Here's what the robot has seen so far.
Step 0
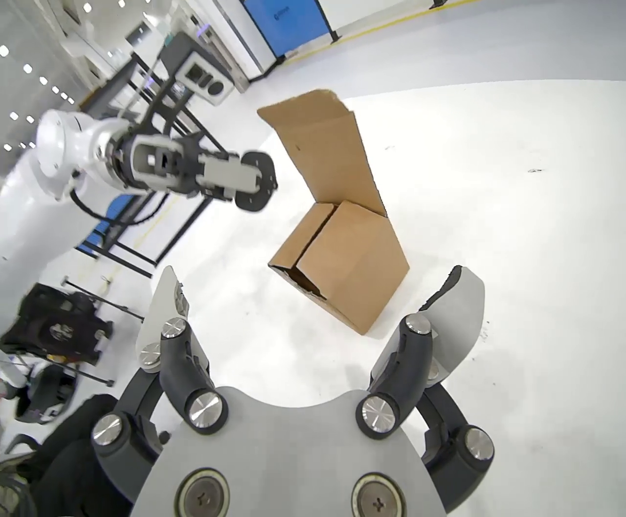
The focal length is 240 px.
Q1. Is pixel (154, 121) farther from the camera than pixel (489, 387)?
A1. Yes.

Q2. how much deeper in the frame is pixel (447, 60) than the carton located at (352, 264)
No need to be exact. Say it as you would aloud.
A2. One thousand two hundred ninety-seven millimetres.

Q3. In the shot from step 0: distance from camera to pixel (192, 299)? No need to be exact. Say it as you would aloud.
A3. Four hundred fourteen millimetres.

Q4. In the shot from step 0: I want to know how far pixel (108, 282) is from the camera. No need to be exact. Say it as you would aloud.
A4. Two thousand five hundred seventy-three millimetres.

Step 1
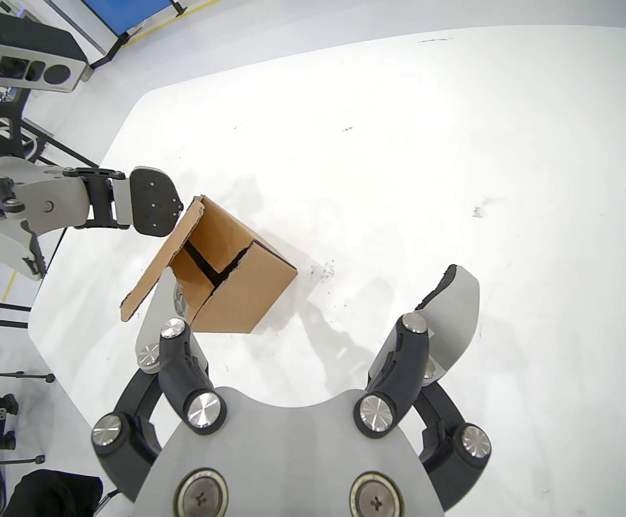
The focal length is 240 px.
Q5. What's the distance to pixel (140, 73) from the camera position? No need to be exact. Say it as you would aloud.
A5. Two thousand two hundred eighty-nine millimetres.

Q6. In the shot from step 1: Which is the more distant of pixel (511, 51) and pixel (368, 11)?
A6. Pixel (368, 11).

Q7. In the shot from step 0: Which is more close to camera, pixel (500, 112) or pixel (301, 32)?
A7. Pixel (500, 112).

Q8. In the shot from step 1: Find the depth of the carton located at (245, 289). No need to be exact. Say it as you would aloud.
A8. One hundred eighty-nine millimetres.

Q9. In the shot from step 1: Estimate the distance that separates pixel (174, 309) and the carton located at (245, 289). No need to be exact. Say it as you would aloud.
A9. Ninety-five millimetres.

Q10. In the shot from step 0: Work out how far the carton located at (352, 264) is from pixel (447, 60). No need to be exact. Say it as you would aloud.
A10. Two thousand forty-seven millimetres.

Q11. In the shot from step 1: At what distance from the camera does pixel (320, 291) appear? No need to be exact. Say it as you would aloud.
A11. Two hundred thirteen millimetres.

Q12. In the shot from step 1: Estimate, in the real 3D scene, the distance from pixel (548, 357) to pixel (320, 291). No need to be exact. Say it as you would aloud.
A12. One hundred sixty-eight millimetres.

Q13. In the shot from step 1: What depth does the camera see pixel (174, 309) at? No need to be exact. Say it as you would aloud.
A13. Ninety-five millimetres.

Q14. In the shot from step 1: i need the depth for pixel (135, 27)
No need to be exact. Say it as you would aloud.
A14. Two thousand seven hundred five millimetres.

